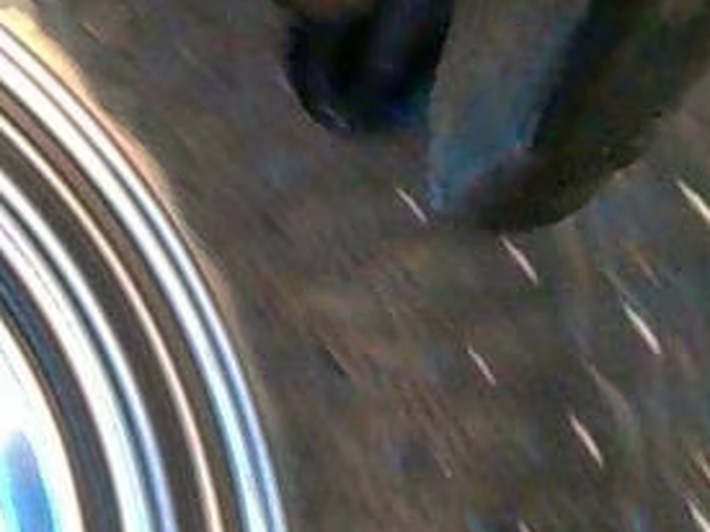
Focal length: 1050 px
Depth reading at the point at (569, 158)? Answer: 0.078 m
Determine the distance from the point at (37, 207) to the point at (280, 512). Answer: 0.174 m
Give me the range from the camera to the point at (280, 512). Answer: 0.478 m
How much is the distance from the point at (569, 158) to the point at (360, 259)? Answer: 0.386 m
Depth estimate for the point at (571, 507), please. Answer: 0.432 m
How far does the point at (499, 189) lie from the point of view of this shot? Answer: 0.083 m
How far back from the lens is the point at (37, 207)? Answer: 0.450 m
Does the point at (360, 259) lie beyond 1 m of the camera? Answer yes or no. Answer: no
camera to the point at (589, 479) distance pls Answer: 0.428 m
